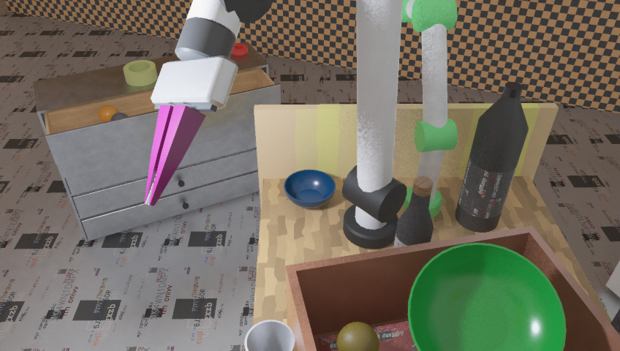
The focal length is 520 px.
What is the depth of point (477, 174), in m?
0.973
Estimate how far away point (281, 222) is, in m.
1.066
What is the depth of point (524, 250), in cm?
82.9
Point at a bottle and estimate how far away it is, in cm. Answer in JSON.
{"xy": [493, 161], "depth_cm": 93.9}
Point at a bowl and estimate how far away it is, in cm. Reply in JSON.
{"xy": [309, 188], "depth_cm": 114.4}
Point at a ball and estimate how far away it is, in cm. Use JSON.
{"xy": [357, 338], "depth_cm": 66.6}
